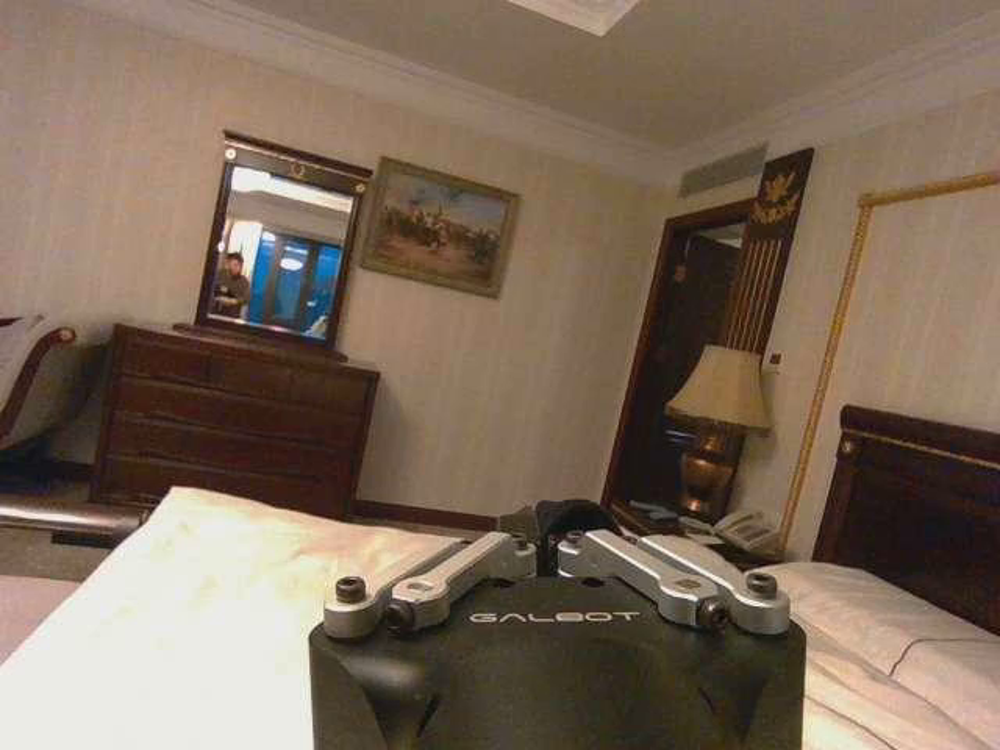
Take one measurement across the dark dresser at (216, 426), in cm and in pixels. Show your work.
Physical size ≈ 109.5 cm
Opposite edges: (105, 411), (363, 447)
Apparent size = sqrt((363 - 105)^2 + (447 - 411)^2) = 260 px
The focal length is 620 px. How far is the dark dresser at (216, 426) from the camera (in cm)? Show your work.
Depth = focal length * physical size / apparent size = 620 * 109.5 / 260 = 261.1 cm
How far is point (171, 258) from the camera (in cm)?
299.0
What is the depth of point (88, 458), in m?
2.949
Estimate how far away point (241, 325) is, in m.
3.097
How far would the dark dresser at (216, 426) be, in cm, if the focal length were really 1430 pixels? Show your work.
Depth = focal length * physical size / apparent size = 1430 * 109.5 / 260 = 602.2 cm
